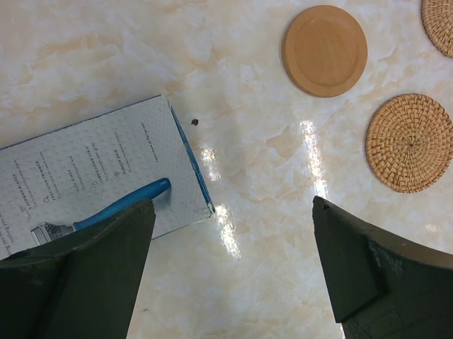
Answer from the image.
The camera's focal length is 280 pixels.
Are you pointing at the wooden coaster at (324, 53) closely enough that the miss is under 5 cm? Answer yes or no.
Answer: No
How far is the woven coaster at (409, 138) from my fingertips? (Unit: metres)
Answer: 0.251 m
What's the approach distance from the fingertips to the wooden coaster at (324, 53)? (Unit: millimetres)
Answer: 188 mm
